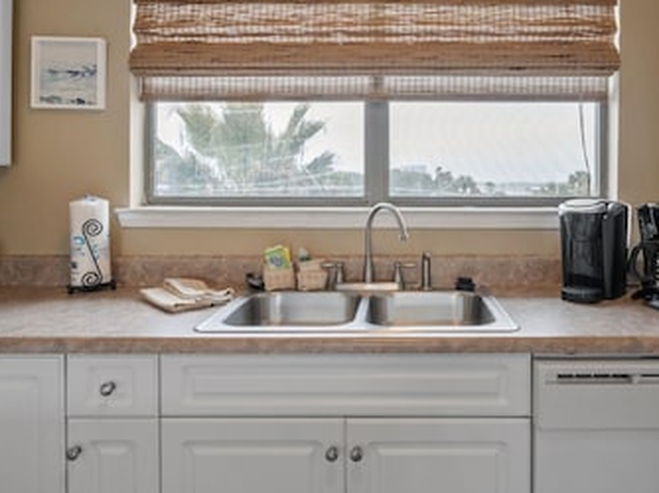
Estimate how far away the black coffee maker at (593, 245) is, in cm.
168.7
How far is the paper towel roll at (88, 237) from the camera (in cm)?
180.1
